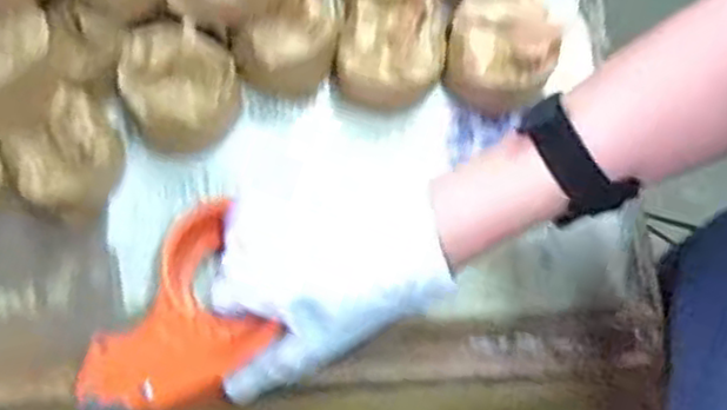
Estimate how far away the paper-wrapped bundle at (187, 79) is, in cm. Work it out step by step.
Edges: (177, 22), (177, 154)
Physical size ≈ 8.9 cm
Apparent size = 154 − 22 = 132 px
Focal length ≈ 790 px
Depth = focal length × physical size ÷ apparent size = 790 × 8.9 ÷ 132 = 53.3 cm
